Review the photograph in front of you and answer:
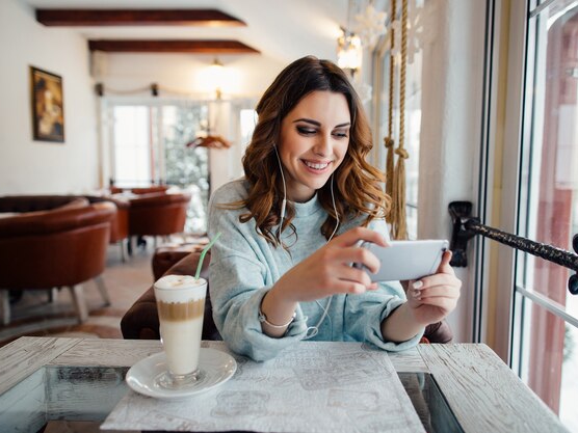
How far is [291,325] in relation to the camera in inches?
33.8

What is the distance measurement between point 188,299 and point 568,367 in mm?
961

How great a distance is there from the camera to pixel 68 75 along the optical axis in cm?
662

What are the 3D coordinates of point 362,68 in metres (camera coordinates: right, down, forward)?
(0.62, -1.25, 3.76)

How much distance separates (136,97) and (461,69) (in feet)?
23.2

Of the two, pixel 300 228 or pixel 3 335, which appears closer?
pixel 300 228

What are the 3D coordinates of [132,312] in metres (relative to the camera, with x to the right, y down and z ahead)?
(-0.43, 0.26, 1.22)

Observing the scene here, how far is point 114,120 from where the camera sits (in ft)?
25.2

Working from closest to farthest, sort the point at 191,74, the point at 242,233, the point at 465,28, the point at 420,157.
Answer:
the point at 242,233
the point at 465,28
the point at 420,157
the point at 191,74

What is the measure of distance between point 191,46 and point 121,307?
5.02m

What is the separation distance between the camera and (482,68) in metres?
1.33

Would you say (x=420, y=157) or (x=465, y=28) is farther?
(x=420, y=157)

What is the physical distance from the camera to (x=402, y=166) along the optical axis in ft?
5.41

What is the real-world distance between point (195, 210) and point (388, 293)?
6.93m

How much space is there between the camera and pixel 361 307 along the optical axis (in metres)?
1.11

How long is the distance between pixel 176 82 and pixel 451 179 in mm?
6900

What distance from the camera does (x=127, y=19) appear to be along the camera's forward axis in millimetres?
5851

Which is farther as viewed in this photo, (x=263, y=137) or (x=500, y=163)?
(x=500, y=163)

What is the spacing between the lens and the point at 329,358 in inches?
33.5

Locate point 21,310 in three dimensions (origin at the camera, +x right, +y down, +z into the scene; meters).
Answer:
(-2.07, 0.73, 3.46)

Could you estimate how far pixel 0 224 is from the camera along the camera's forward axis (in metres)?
2.74

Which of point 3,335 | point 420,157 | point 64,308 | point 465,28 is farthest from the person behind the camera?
point 64,308

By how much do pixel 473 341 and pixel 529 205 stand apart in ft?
1.61
